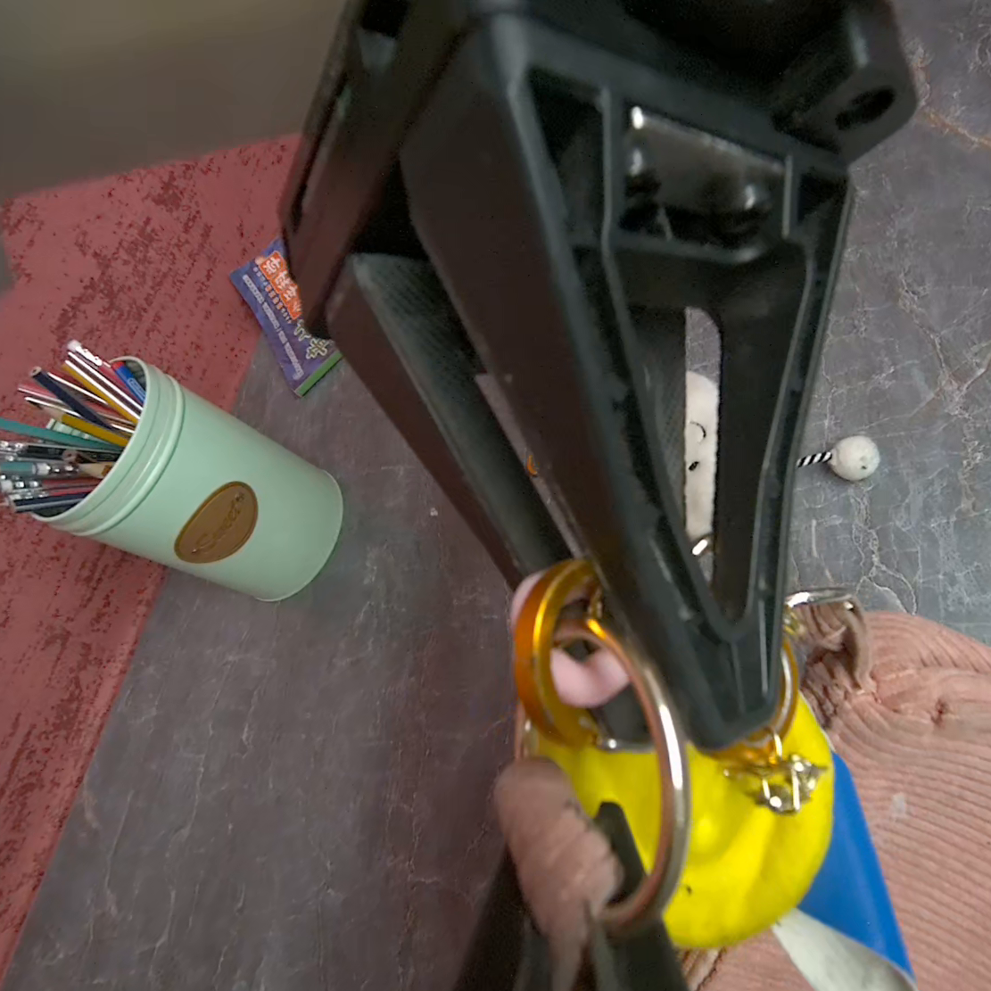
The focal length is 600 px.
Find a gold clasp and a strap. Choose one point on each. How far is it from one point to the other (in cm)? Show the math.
Gold clasp: pixel (524, 656), depth ≈ 8.8 cm
Strap: pixel (540, 844), depth ≈ 7.5 cm
Difference across the image ≈ 1.9 cm
Depth difference = 8.8 - 7.5 = 1.3 cm
Total distance = sqrt(difference across the image^2 + depth difference^2) = sqrt(1.9^2 + 1.3^2) = 2.3 cm
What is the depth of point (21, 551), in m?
0.468
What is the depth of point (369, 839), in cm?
35.2
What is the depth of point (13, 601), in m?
0.462
